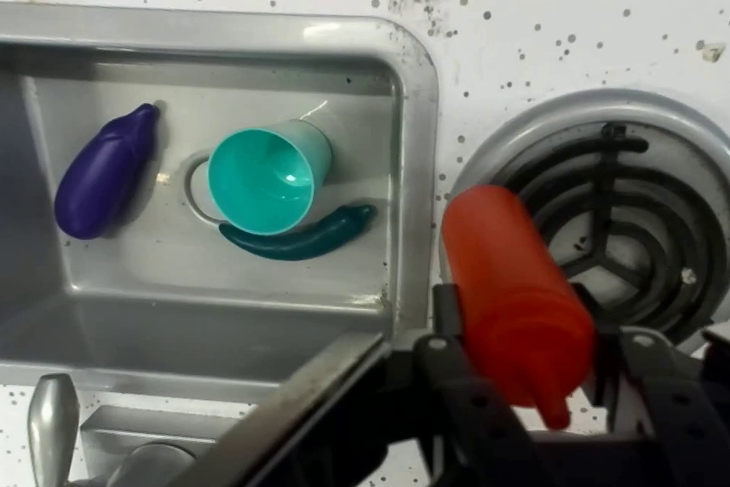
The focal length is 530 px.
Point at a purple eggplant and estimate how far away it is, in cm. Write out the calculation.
Pixel: (105, 177)
Opposite edges: (72, 236), (141, 104)
Size in pixels = √((141 − 72)² + (236 − 104)²) = 149 px
True size ≈ 8.5 cm
Depth = focal length × true size ÷ size in pixels = 530 × 8.5 ÷ 149 = 30.2 cm
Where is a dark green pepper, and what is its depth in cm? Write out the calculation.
Pixel: (310, 243)
Opposite edges: (237, 245), (368, 226)
Size in pixels = √((368 − 237)² + (245 − 226)²) = 132 px
True size ≈ 7.8 cm
Depth = focal length × true size ÷ size in pixels = 530 × 7.8 ÷ 132 = 31.3 cm
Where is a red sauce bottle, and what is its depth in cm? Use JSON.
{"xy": [499, 267], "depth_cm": 15.0}
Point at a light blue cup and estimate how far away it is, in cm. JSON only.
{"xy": [263, 180], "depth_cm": 24.9}
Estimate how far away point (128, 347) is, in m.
0.297
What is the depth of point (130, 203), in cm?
32.0
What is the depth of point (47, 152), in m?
0.312
